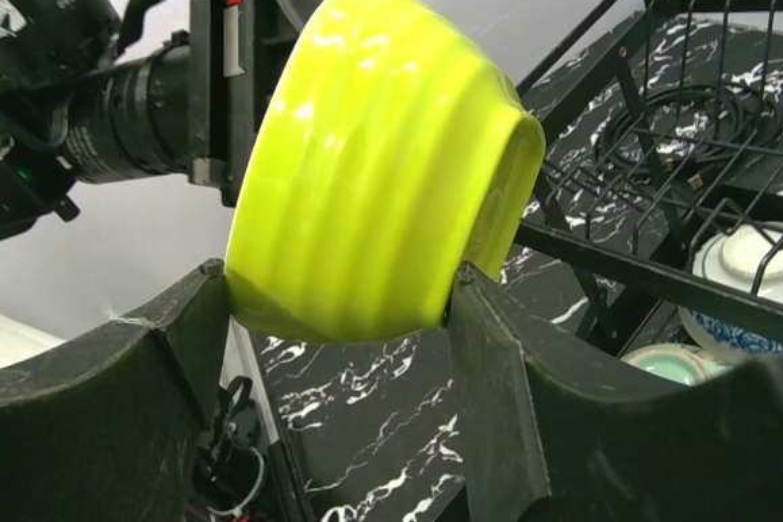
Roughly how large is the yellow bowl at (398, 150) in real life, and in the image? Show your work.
True span ≈ 8.1 cm
Edges: (324, 341), (450, 23)
Span in the image = sqrt((450 - 324)^2 + (341 - 23)^2) = 342 px
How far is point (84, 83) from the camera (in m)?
0.269
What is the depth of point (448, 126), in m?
0.126
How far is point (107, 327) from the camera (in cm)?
9.8
